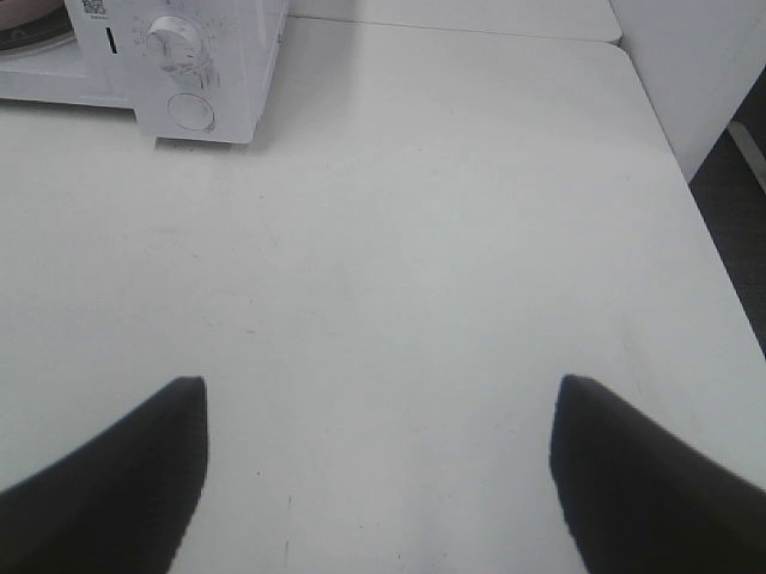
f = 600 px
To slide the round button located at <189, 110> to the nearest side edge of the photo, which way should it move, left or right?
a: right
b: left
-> b
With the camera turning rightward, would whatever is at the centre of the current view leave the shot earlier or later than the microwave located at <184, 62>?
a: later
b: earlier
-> a
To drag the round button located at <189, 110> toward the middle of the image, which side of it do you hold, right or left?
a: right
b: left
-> a
